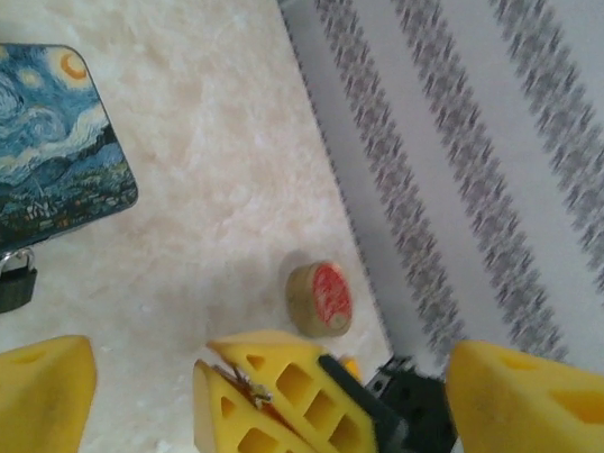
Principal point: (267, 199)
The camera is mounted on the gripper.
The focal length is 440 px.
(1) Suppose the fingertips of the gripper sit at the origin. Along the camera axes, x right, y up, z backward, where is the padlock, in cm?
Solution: (-17.2, -2.1, -19.5)
